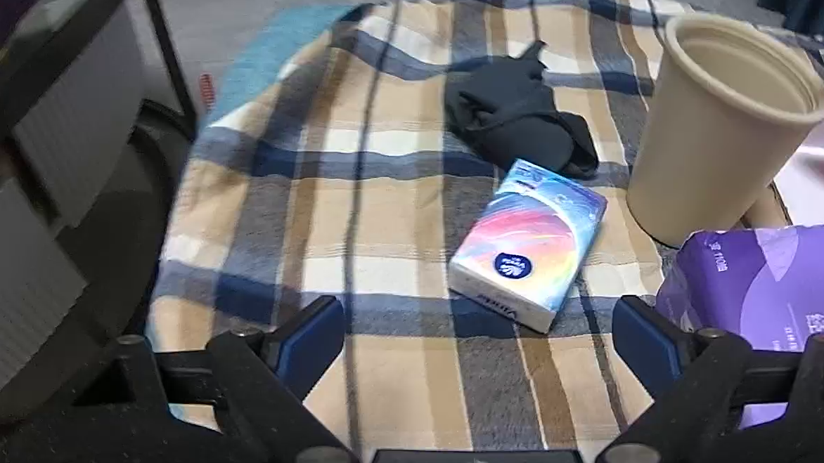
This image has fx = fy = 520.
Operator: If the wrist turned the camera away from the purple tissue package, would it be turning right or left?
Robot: left
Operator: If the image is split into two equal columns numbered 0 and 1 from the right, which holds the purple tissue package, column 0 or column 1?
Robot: column 0
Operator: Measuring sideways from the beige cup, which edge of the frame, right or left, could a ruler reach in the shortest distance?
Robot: right
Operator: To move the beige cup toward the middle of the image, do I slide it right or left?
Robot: left
